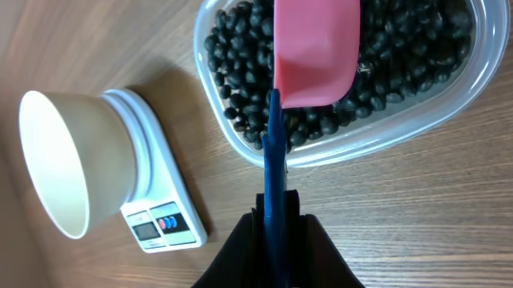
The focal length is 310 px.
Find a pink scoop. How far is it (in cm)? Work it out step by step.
Pixel: (317, 4)
Endpoints: (275, 29), (359, 29)
Size in pixels = 359 - 275 = 84 px
Actual size ≈ 3.6 cm
Distance from the camera = focal length * actual size / size in pixels = 310 * 3.6 / 84 = 13.3 cm
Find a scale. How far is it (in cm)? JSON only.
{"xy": [157, 210], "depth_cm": 38.1}
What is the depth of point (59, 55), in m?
0.510
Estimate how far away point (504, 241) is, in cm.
18.7
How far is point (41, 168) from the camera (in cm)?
38.6
